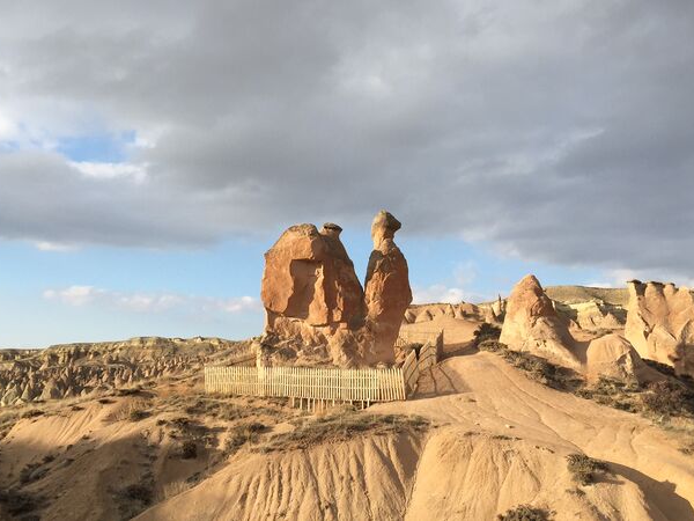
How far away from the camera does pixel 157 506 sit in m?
18.8

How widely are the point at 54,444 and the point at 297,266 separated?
511 inches

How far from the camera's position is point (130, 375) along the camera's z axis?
70171 millimetres

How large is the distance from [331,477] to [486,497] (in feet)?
15.9

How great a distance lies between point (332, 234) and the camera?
1283 inches

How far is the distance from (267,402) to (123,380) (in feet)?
154

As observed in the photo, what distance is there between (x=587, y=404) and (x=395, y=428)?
31.7 feet

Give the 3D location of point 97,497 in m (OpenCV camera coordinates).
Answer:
(-8.01, 7.62, 20.08)

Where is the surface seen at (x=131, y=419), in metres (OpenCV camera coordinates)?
(-8.67, 6.41, 25.08)

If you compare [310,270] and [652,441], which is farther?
[310,270]

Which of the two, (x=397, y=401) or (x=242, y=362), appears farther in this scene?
(x=242, y=362)

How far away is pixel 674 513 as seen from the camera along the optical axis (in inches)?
642

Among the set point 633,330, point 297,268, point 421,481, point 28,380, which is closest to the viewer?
point 421,481

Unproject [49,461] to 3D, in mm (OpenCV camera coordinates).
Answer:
(-11645, 7863, 24473)

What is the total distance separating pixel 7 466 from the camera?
25.2 meters

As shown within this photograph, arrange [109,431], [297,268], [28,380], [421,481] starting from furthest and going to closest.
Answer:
[28,380]
[297,268]
[109,431]
[421,481]

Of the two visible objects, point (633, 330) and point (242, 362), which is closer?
point (242, 362)

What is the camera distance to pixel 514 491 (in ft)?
58.1

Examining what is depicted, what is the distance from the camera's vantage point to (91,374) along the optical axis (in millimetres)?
73509

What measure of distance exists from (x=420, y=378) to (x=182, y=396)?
10.6 metres

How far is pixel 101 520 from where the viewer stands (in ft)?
63.2

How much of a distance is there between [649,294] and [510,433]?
2263 cm

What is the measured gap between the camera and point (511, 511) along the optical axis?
665 inches
